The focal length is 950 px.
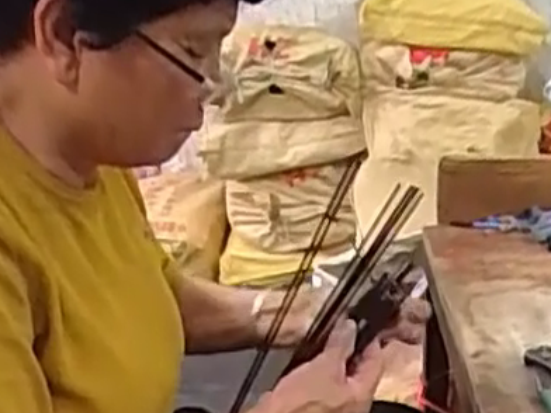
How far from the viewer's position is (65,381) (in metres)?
0.714

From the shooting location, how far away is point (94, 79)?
71.8 cm

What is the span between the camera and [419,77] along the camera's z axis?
7.531ft

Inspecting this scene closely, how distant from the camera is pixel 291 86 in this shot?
2.339 meters

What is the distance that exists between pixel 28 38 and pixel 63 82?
0.038 m

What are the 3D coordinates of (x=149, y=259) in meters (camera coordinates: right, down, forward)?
(-0.115, 0.049, 0.897)

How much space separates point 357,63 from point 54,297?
156.0 cm

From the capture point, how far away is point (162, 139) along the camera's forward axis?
0.753 m

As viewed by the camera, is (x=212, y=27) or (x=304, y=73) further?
(x=304, y=73)

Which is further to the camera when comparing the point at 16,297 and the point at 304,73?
the point at 304,73

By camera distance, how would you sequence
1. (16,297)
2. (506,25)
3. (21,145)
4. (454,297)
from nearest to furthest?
(16,297)
(21,145)
(454,297)
(506,25)

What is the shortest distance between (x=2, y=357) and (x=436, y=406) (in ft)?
2.093

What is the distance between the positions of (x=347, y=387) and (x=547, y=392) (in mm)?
164

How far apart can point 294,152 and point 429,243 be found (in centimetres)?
123.3

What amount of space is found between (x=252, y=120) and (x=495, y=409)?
65.04 inches

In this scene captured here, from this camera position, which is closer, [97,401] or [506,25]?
[97,401]

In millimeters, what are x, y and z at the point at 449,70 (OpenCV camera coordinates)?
(411, -321, 2252)

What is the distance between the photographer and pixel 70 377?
714mm

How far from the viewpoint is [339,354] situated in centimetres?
80.1

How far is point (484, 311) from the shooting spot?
938 mm

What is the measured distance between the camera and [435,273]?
40.60 inches

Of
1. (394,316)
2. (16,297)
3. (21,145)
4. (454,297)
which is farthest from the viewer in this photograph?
(454,297)

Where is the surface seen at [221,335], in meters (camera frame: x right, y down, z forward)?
(-0.056, 0.134, 0.997)
